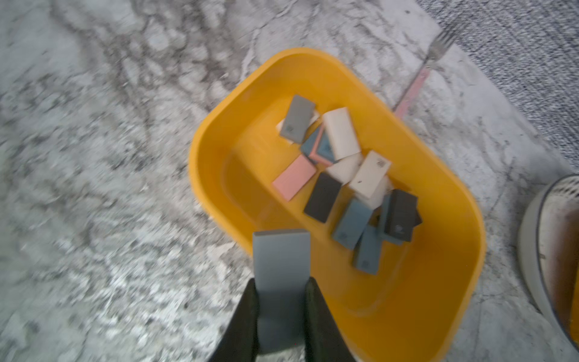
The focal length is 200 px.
1. How far does the camera sit from the spot at pixel x=103, y=75? [centimeters] Answer in JSON.
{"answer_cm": 21}
2. whats closer to the camera the spot at pixel x=499, y=289 or the spot at pixel x=118, y=331
Answer in JSON.
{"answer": "spot at pixel x=118, y=331"}
3. What's the depth to the spot at pixel x=508, y=52? [centimeters] Answer in JSON.
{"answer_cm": 29}
